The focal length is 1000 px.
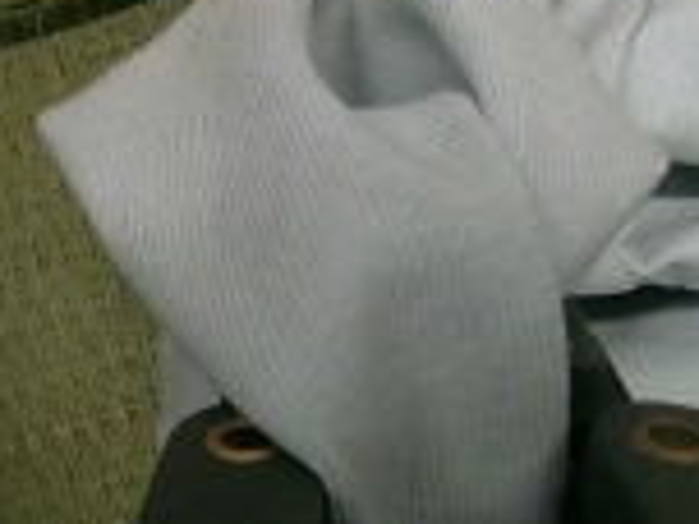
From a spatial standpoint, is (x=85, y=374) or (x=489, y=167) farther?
(x=85, y=374)

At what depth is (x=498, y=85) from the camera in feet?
0.293

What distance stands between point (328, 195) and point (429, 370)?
0.016 meters

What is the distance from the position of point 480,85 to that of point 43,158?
1.240 ft

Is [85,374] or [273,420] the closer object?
[273,420]

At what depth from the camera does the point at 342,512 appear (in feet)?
0.246

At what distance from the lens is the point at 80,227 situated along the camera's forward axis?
43.2cm

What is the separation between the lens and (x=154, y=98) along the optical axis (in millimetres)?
84

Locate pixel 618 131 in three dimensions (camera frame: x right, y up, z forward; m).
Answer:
(0.025, 0.012, 0.096)

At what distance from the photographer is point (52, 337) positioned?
0.428m

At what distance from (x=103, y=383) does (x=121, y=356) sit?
0.014 meters

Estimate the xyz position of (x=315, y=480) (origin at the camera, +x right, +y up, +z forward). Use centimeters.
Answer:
(-0.3, -1.6, 7.4)

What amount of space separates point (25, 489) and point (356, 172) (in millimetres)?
386

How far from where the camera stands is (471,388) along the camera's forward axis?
79mm

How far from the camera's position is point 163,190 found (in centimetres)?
8.1

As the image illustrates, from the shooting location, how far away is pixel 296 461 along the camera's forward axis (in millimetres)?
76

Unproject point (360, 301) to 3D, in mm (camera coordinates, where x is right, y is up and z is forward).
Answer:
(1, -3, 77)

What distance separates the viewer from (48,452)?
42.4 centimetres

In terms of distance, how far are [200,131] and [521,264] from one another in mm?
28

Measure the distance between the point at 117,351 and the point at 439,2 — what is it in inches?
14.09
